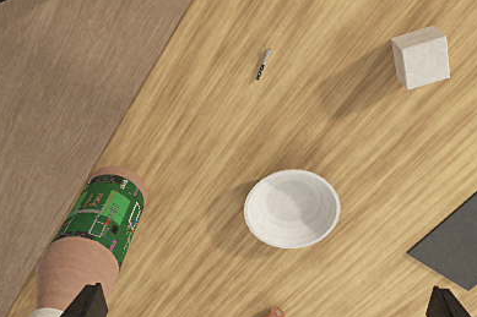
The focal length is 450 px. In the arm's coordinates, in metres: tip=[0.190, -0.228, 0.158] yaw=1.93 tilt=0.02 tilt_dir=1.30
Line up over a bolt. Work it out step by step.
Bolt: pixel (264, 63)
Spot straight below the gripper: (264, 58)
Gap right in the picture: about 0.000 m
Gap up in the picture: about -0.003 m
Picture right, in the arm's axes = (cos(yaw), sin(yaw)) = (cos(1.93), sin(1.93)) = (-0.352, 0.936)
Picture up, in the arm's axes = (-sin(yaw), cos(yaw)) = (-0.936, -0.352)
Move = gap right * picture right + gap up * picture up = 0.000 * (-0.352, 0.936) + (-0.003) * (-0.936, -0.352) = (0.003, 0.001) m
New position = tip + move = (0.190, -0.228) + (0.003, 0.001) = (0.193, -0.227) m
Length of the move = sqrt(0.003^2 + 0.001^2) = 0.003 m
Lined up before the move (within 0.02 m)? 0.003 < 0.02, so yes
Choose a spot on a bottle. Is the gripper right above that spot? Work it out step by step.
Bottle: pixel (87, 246)
Spot straight below the gripper: (264, 58)
Gap right in the picture: about -0.126 m
Gap up in the picture: about -0.101 m
Picture right, in the arm's axes = (cos(yaw), sin(yaw)) = (cos(1.93), sin(1.93)) = (-0.352, 0.936)
Picture up, in the arm's axes = (-sin(yaw), cos(yaw)) = (-0.936, -0.352)
Move = gap right * picture right + gap up * picture up = -0.126 * (-0.352, 0.936) + (-0.101) * (-0.936, -0.352) = (0.139, -0.082) m
New position = tip + move = (0.190, -0.228) + (0.139, -0.082) = (0.329, -0.310) m
Length of the move = sqrt(0.139^2 + (-0.082)^2) = 0.161 m
Lined up (within 0.02 m)? 0.161 >= 0.02, so no
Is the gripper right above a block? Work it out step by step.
Block: pixel (421, 56)
Spot straight below the gripper: (264, 58)
Gap right in the picture: about 0.113 m
Gap up in the picture: about 0.010 m
Picture right, in the arm's axes = (cos(yaw), sin(yaw)) = (cos(1.93), sin(1.93)) = (-0.352, 0.936)
Picture up, in the arm's axes = (-sin(yaw), cos(yaw)) = (-0.936, -0.352)
Move = gap right * picture right + gap up * picture up = 0.113 * (-0.352, 0.936) + 0.010 * (-0.936, -0.352) = (-0.049, 0.102) m
New position = tip + move = (0.190, -0.228) + (-0.049, 0.102) = (0.141, -0.126) m
Length of the move = sqrt((-0.049)^2 + 0.102^2) = 0.113 m
Lined up (within 0.02 m)? 0.113 >= 0.02, so no
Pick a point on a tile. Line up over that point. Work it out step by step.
Tile: pixel (473, 241)
Spot straight below the gripper: (264, 58)
Gap right in the picture: about 0.216 m
Gap up in the picture: about -0.186 m
Picture right, in the arm's axes = (cos(yaw), sin(yaw)) = (cos(1.93), sin(1.93)) = (-0.352, 0.936)
Picture up, in the arm's axes = (-sin(yaw), cos(yaw)) = (-0.936, -0.352)
Move = gap right * picture right + gap up * picture up = 0.216 * (-0.352, 0.936) + (-0.186) * (-0.936, -0.352) = (0.098, 0.268) m
New position = tip + move = (0.190, -0.228) + (0.098, 0.268) = (0.288, 0.040) m
Length of the move = sqrt(0.098^2 + 0.268^2) = 0.285 m
Lined up before the move (within 0.02 m)? 0.285 >= 0.02, so no
